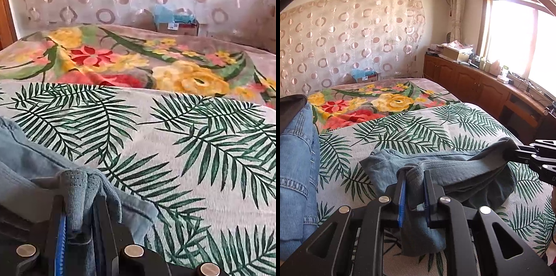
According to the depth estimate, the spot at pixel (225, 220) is 7.8 inches from the camera.
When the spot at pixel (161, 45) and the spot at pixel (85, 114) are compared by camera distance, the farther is the spot at pixel (161, 45).
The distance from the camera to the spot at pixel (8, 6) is 72.9 inches.
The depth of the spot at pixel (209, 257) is 6.8 inches.
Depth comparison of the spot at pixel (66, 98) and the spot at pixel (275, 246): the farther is the spot at pixel (66, 98).
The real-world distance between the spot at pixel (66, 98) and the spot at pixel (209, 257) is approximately 10.4 inches.
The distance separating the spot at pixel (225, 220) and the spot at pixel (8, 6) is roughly 95.2 inches.
